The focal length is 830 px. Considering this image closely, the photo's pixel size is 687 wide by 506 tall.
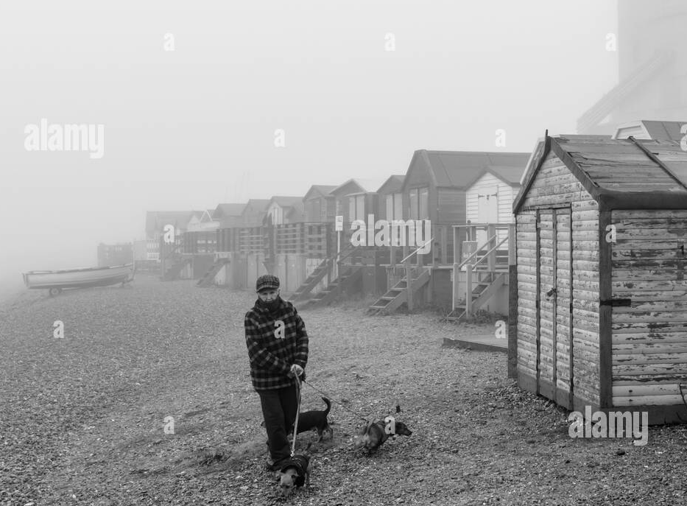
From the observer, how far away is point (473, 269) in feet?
71.4

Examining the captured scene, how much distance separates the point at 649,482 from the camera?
292 inches

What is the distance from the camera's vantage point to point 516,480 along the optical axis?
25.9ft

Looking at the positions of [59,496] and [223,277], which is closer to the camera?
[59,496]

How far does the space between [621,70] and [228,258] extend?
142 ft

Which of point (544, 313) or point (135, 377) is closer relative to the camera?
point (544, 313)

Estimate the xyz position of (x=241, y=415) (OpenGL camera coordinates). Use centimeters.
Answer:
(-146, -232, -1186)

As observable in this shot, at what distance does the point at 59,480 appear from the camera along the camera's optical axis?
31.3 ft

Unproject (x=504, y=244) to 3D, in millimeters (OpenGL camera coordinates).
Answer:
(5008, 275, -25467)

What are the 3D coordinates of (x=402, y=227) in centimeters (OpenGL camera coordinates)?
(230, 97, -3219)

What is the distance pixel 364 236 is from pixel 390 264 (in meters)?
3.35

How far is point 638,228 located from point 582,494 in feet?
10.8

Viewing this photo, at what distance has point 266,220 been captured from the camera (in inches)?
1658

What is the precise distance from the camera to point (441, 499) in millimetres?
7510

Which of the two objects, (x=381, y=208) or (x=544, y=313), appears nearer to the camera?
(x=544, y=313)

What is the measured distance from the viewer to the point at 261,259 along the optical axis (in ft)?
136

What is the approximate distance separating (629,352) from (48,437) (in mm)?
7970

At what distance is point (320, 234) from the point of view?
3432 cm

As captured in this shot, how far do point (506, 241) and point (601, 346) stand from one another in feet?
50.9

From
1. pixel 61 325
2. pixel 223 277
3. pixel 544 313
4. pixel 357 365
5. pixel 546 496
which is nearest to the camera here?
pixel 546 496

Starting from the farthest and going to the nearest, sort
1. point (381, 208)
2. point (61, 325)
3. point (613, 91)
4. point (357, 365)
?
point (613, 91) > point (381, 208) > point (61, 325) > point (357, 365)

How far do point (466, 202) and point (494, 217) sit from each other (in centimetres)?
224

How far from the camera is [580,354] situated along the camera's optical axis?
975cm
